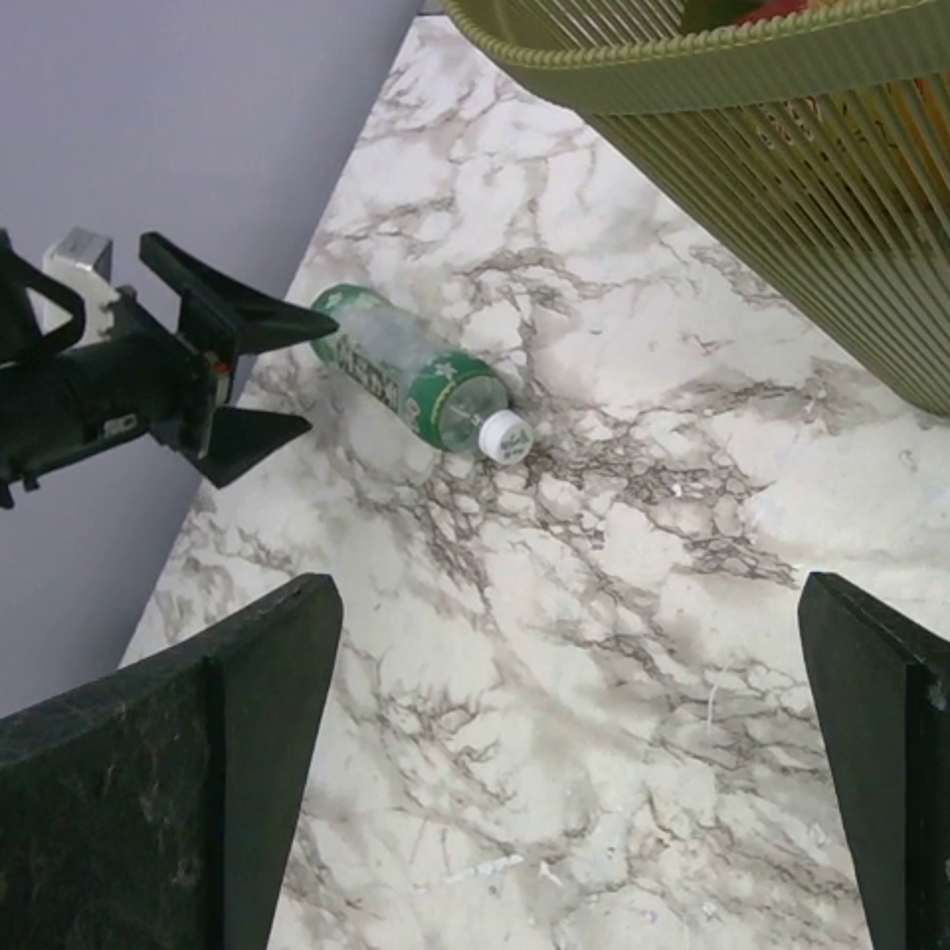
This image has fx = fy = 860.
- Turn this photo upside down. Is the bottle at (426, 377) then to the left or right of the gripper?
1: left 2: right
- 2
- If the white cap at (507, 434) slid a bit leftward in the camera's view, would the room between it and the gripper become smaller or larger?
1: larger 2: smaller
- 1
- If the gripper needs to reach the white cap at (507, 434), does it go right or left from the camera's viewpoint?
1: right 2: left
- 2
